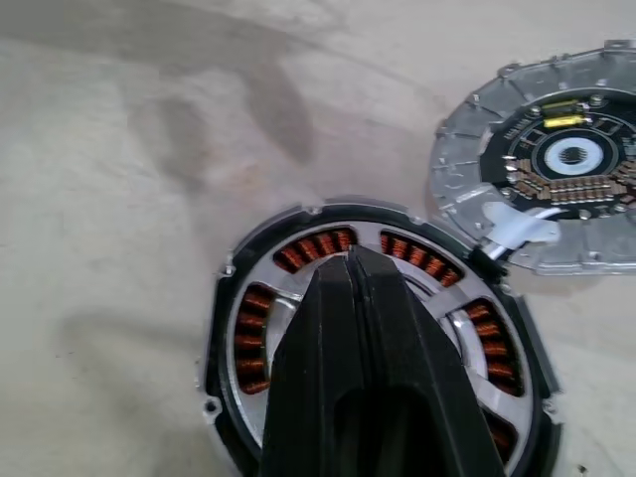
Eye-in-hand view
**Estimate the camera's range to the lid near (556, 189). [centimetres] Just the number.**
12.7

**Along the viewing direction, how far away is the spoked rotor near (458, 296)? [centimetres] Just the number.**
11.5

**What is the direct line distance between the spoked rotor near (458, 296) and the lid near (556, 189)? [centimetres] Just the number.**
5.1

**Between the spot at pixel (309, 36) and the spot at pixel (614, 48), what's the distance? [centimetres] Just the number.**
16.1

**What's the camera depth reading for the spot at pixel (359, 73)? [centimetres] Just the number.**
22.7

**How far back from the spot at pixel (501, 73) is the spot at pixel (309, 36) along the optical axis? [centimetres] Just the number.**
8.8

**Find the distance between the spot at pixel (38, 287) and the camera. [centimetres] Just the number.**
12.1

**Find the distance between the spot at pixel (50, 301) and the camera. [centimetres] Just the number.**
11.9

